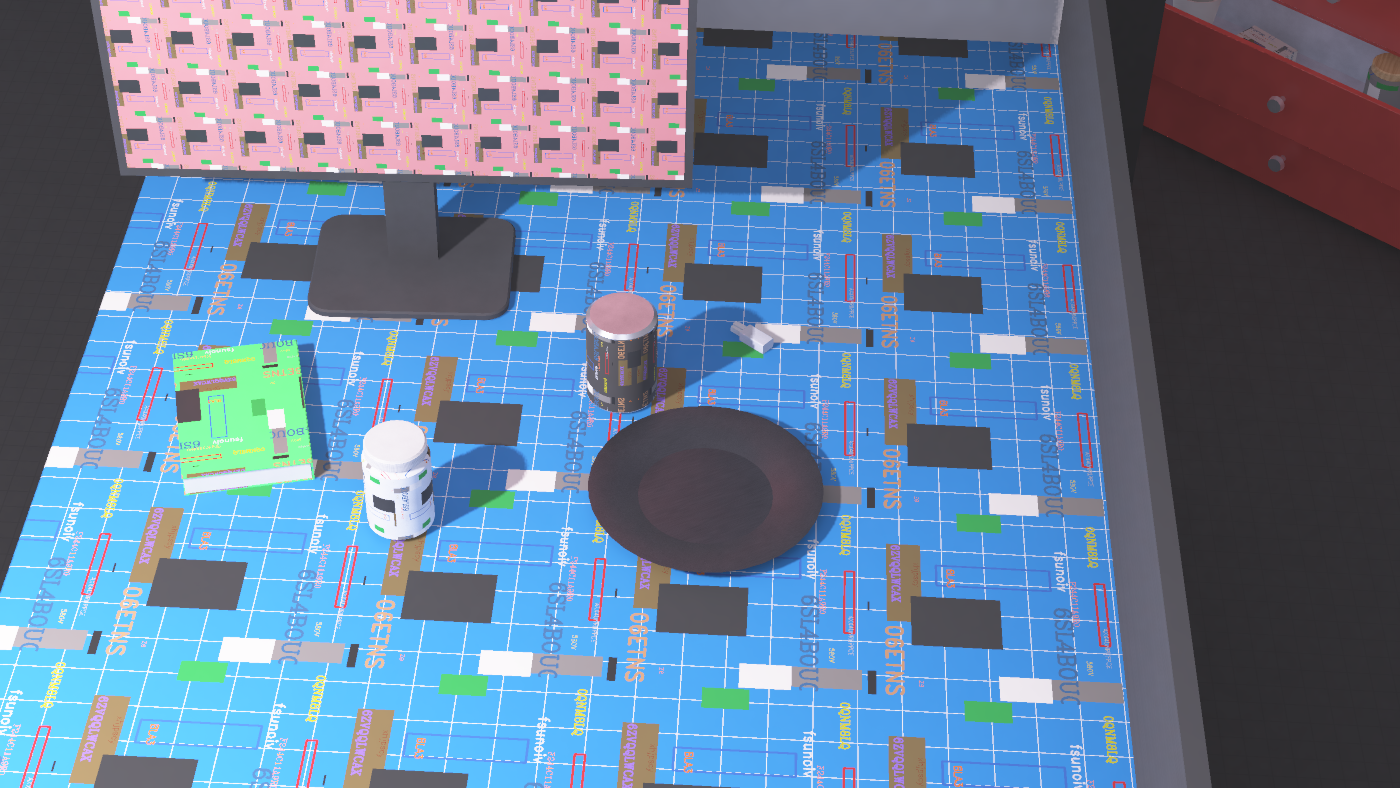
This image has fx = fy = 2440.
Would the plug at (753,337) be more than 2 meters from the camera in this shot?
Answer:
yes
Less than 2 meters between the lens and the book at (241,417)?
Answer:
no
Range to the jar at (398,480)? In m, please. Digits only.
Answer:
2.35
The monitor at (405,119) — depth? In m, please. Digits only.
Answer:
2.57
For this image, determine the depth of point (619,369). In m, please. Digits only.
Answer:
2.50
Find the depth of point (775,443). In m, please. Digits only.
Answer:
2.51
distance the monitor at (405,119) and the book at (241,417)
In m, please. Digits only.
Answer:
0.36
